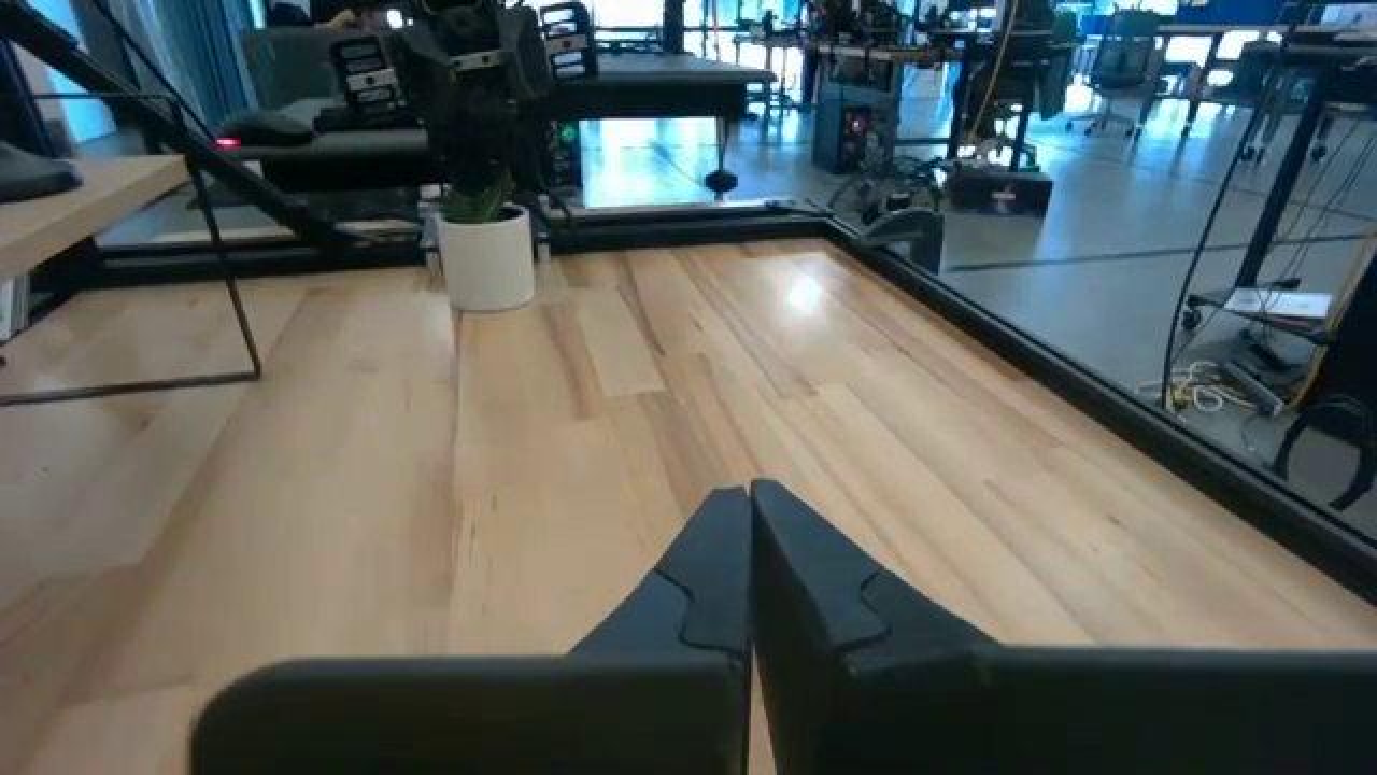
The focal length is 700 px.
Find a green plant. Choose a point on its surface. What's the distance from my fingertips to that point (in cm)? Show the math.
Where the fingertips would meet: pixel (749, 510), depth ≈ 10.9 cm
Green plant: pixel (478, 205), depth ≈ 57.7 cm
Ahead = object depth - fingertip depth = 57.7 - 10.9 = 46.8 cm
Right of the fingertips ≈ -17.9 cm
Down from the fingertips ≈ -17.2 cm
Straight-line distance = sqrt(ahead^2 + right^2 + down^2) = sqrt(46.8^2 + (-17.9)^2 + (-17.2)^2) = 53.0 cm
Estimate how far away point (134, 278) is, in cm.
64.2
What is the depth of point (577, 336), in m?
0.55
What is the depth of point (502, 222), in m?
0.57
